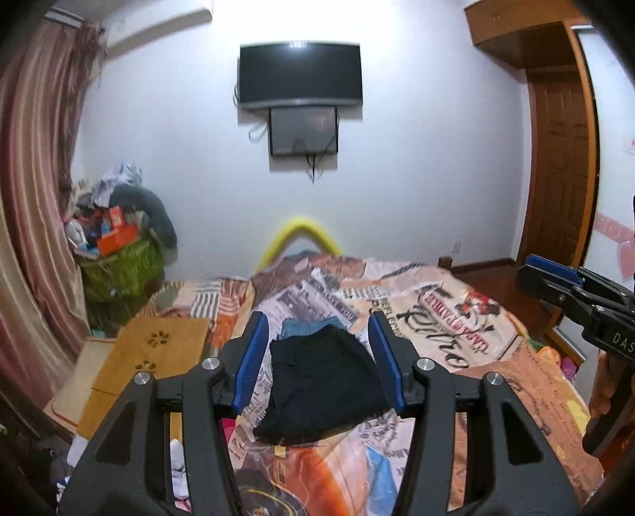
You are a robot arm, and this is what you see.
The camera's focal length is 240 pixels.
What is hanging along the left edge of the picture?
A striped curtain

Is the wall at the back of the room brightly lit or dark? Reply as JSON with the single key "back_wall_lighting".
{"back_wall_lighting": "brightly lit"}

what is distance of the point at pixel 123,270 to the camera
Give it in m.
1.025 meters.

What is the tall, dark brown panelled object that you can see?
It is a wooden door.

